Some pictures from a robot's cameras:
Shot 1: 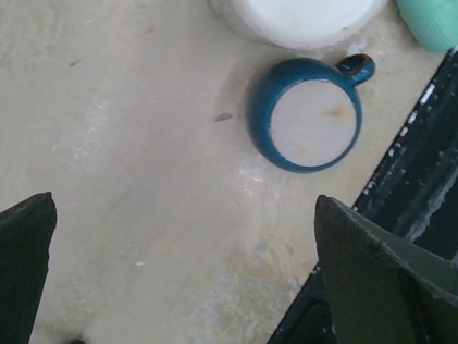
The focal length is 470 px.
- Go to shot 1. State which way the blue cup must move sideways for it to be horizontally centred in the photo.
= left
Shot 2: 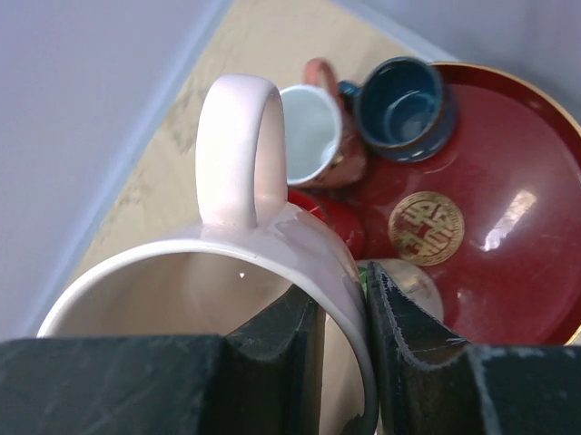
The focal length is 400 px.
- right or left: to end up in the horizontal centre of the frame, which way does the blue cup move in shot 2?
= left
